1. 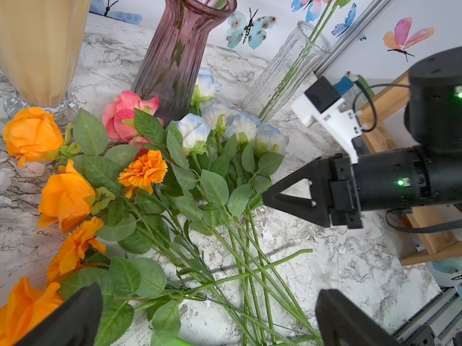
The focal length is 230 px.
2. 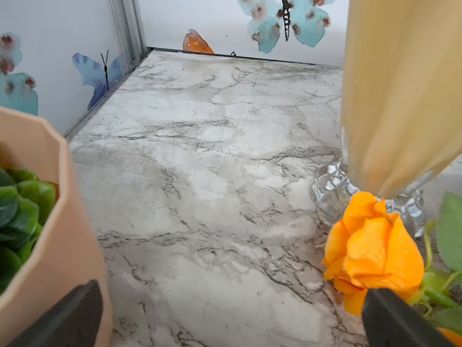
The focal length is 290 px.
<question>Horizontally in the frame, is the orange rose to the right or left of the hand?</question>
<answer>Right</answer>
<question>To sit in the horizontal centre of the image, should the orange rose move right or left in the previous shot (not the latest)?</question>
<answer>Right</answer>
